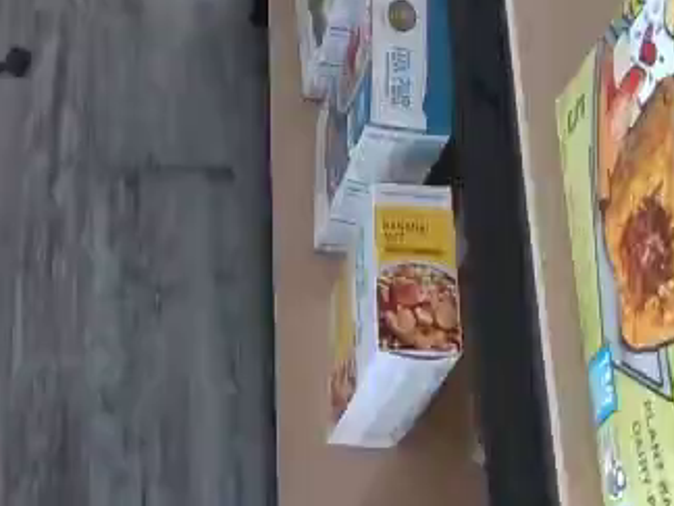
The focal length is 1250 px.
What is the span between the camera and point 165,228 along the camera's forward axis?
3.722 feet

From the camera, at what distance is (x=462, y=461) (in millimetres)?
1010

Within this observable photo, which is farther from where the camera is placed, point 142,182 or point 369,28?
point 142,182

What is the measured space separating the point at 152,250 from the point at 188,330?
83 mm

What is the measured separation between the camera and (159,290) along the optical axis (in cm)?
110.7

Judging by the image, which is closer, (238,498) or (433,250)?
(433,250)

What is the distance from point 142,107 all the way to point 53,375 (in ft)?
0.915

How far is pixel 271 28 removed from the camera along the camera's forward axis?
1178 mm

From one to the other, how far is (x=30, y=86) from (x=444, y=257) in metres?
0.500

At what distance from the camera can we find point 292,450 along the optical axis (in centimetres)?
98.5

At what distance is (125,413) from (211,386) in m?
0.078

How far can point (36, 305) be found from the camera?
108.6 cm

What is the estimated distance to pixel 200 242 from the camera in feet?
3.716

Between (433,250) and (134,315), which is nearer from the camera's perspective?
(433,250)

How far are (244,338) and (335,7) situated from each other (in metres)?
0.291

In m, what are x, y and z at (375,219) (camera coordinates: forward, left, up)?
(0.882, -0.027, 0.023)

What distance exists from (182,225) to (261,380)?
16.4cm

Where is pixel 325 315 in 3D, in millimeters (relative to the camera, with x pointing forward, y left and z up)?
(1047, 9, -52)

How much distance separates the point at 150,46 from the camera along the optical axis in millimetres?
1214

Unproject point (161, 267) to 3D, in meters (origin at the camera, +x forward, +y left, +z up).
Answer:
(1.117, 0.157, -0.012)

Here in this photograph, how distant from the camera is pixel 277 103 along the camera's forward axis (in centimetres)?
114.2
